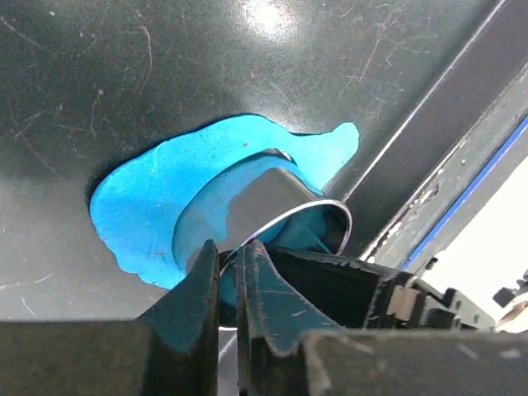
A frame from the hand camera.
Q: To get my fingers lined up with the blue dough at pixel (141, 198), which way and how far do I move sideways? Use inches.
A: left 1.3 inches
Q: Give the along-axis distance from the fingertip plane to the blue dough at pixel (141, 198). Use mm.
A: 17 millimeters
